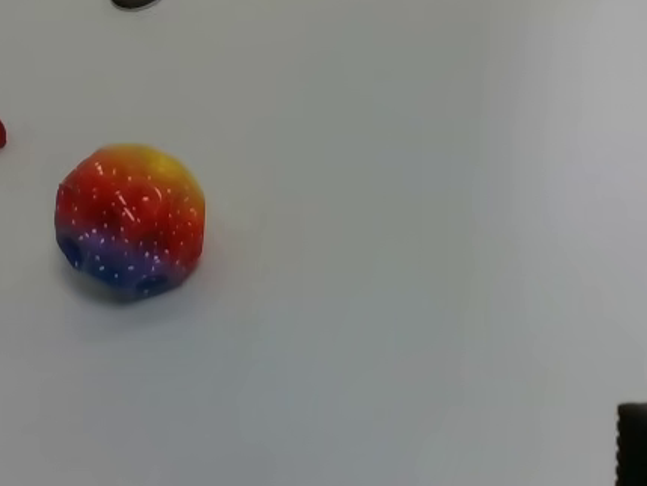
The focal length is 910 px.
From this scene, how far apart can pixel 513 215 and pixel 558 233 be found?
24 mm

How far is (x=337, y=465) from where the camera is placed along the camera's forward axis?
1.185 ft

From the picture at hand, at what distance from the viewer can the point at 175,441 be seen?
38.1cm

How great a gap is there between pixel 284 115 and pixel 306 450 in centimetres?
20.3

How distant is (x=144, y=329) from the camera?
0.42m

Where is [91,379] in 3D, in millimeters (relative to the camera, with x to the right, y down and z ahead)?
(-103, 61, 409)

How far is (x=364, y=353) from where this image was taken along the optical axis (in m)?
0.39

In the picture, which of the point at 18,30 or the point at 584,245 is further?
the point at 18,30

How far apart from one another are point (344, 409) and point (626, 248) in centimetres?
14.7

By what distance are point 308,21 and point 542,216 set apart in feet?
0.67

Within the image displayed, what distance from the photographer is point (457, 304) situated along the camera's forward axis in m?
0.40

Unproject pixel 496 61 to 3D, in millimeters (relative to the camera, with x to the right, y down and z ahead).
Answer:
(95, -99, 499)

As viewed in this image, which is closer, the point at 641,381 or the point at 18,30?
the point at 641,381

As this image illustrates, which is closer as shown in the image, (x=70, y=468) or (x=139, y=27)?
(x=70, y=468)

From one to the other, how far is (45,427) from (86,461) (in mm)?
27

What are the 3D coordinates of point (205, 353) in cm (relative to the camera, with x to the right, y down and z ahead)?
(-5.3, 5.0, 40.7)

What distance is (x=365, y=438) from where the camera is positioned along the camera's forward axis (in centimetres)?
36.6

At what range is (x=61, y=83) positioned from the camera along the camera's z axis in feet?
1.79

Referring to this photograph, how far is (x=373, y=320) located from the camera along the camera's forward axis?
1.323 feet

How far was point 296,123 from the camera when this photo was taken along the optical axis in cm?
49.4

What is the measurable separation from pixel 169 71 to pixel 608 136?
0.25 metres
